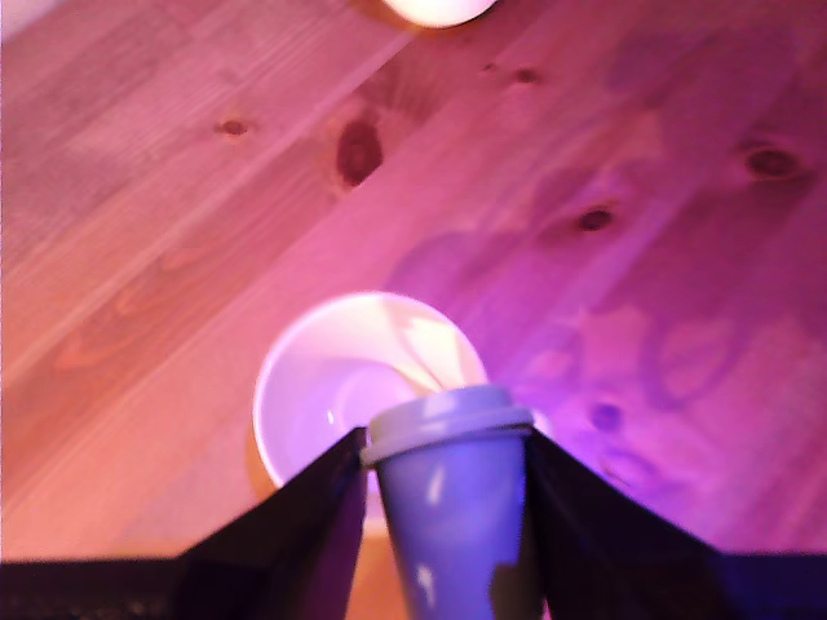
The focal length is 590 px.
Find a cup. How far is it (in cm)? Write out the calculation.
Pixel: (446, 455)
Opposite edges: (384, 509), (525, 501)
Apparent size = sqrt((525 - 384)^2 + (509 - 501)^2) = 141 px
Real size: about 2.5 cm
Distance from the camera = focal length * real size / apparent size = 590 * 2.5 / 141 = 10.5 cm
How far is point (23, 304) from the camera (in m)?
0.299
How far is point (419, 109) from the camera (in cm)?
34.2
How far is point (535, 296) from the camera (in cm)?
30.1
